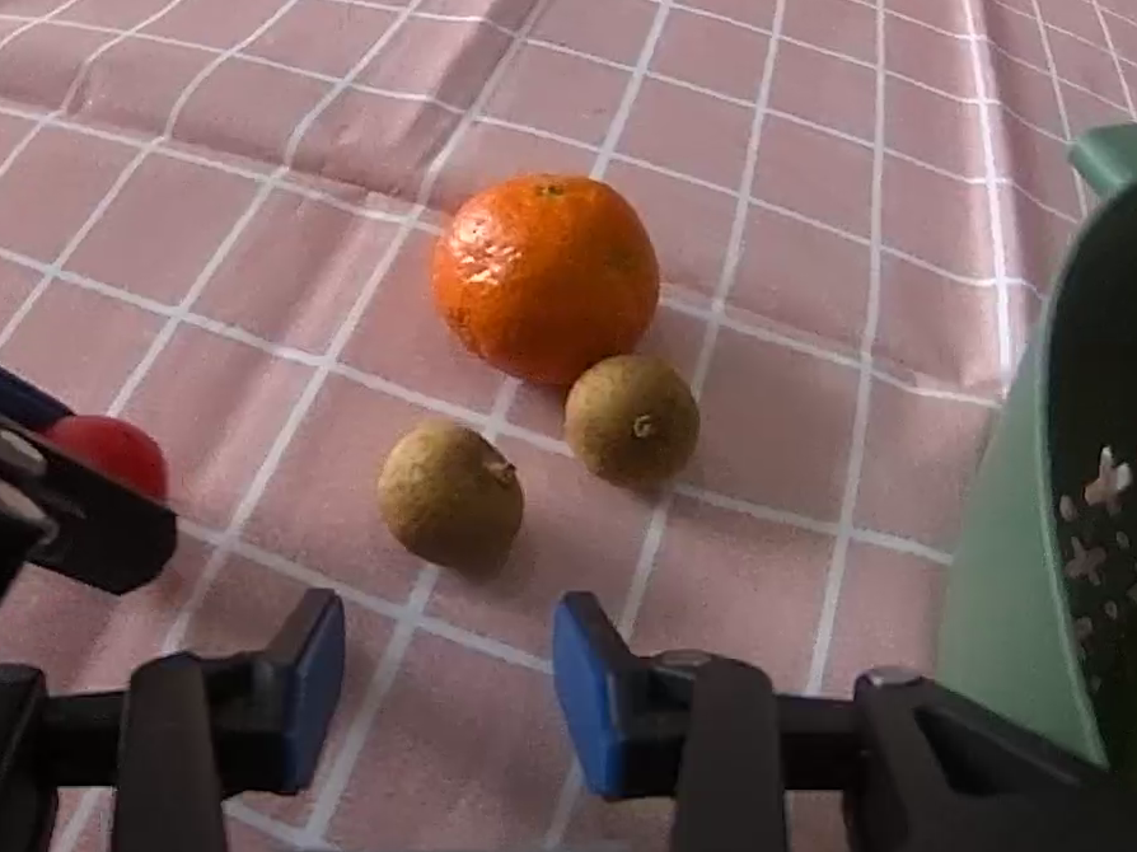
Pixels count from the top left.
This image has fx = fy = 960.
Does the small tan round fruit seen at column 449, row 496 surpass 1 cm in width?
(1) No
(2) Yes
2
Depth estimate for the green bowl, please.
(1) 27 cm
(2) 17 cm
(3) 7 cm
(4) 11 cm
2
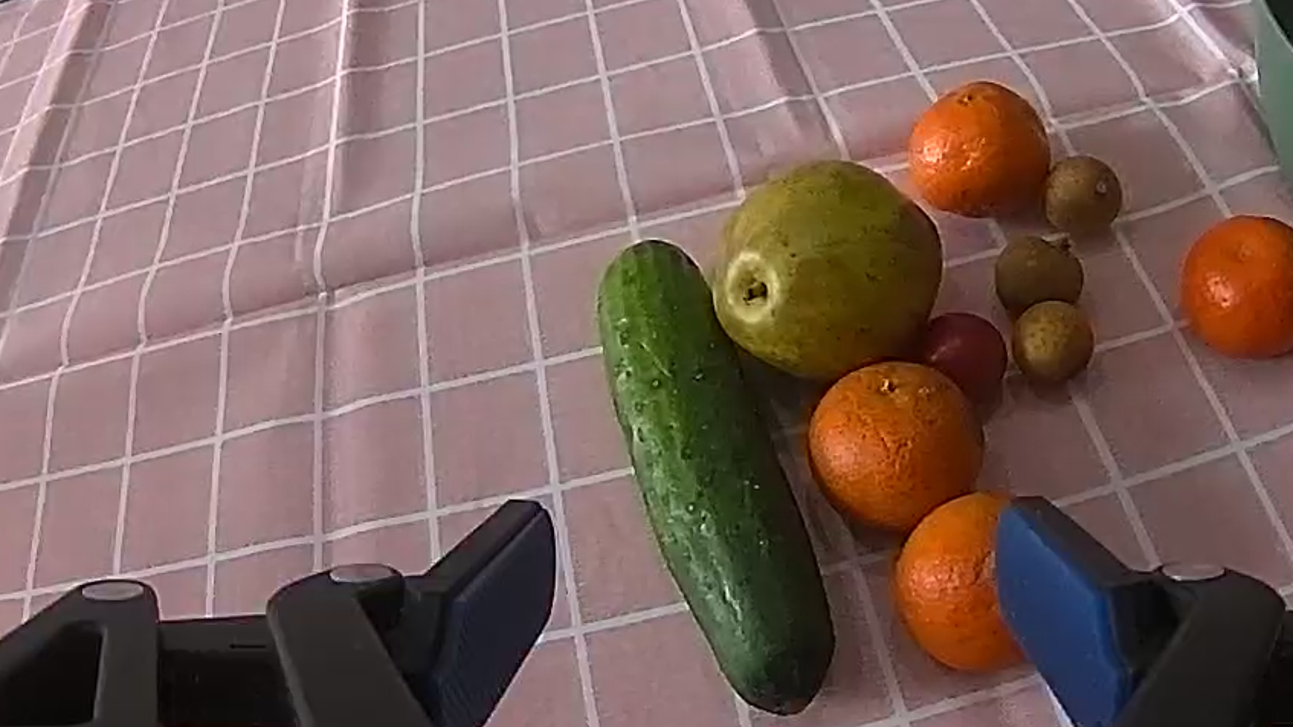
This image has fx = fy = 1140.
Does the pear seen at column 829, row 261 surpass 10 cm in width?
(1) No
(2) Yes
1
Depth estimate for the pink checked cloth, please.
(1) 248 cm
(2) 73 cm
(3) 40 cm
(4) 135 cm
3
